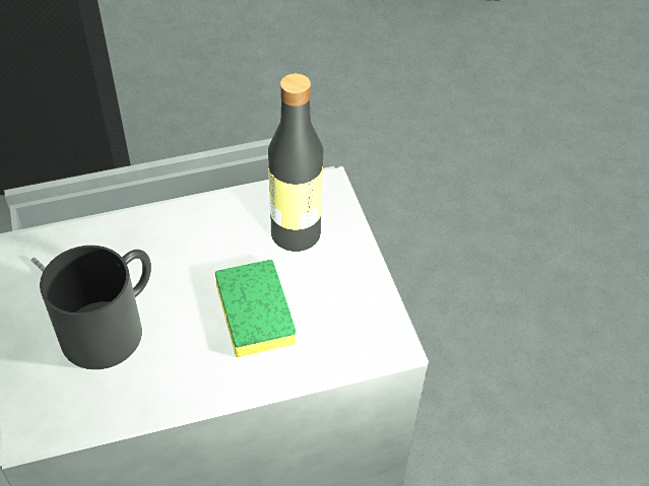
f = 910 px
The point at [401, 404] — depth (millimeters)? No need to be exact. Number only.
1025

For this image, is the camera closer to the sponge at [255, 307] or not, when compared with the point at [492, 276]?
yes

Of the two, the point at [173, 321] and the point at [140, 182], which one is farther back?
point at [140, 182]

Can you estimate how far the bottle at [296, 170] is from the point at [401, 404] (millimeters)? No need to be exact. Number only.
290

